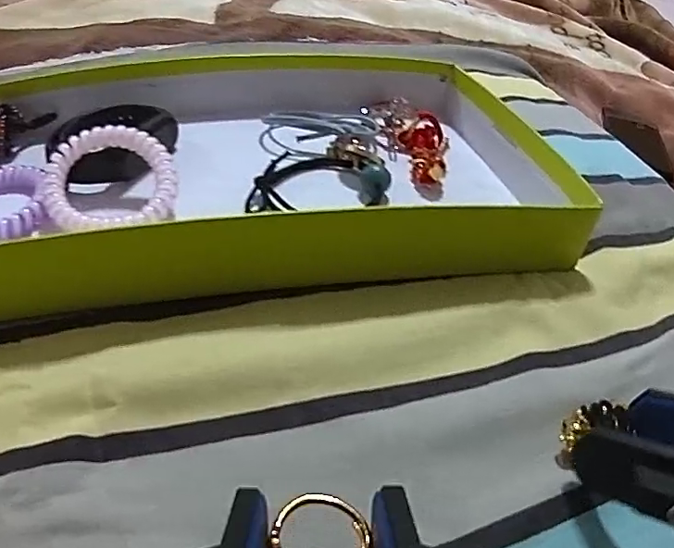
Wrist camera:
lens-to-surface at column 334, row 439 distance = 151 millimetres.
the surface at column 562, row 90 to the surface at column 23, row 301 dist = 662 millimetres.
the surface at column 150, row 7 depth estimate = 677 millimetres.
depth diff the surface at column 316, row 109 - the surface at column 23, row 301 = 145 millimetres.
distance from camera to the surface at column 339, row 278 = 196 millimetres.
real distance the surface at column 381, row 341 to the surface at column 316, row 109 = 172 millimetres.
